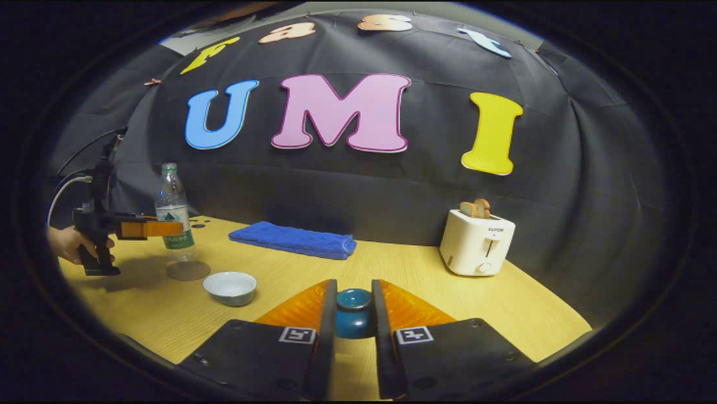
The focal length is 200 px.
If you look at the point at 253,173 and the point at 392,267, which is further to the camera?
the point at 253,173

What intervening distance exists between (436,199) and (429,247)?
0.171 meters

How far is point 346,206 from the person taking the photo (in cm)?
55.8

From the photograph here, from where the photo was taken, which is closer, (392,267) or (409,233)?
(392,267)

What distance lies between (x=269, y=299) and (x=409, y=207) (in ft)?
1.411

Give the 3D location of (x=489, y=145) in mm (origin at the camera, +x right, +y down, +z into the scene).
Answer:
(385, -199, 451)

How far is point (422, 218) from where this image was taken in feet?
1.778

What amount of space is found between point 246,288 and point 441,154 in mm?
552

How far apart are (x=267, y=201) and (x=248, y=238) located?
0.162 m

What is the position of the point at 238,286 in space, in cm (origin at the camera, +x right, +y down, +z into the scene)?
(-19.2, 14.8, 24.1)

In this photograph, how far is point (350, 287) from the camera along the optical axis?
1.025ft

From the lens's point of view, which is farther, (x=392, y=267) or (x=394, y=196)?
(x=394, y=196)

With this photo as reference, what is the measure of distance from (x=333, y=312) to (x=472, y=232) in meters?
0.357

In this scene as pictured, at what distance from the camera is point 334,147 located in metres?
0.508

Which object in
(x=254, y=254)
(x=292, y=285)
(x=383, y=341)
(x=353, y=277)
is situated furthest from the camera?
(x=254, y=254)

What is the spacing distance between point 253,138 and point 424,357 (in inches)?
26.02

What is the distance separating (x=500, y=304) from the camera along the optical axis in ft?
0.767

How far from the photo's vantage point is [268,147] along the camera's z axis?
1.720ft

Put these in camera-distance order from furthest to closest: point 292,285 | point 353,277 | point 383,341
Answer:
point 353,277, point 292,285, point 383,341

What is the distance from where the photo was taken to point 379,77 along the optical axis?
0.432 metres

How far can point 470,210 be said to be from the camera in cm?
42.8

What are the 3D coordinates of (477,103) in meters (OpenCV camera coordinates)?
(0.353, -0.343, 0.416)

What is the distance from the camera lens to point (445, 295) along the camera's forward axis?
293 millimetres
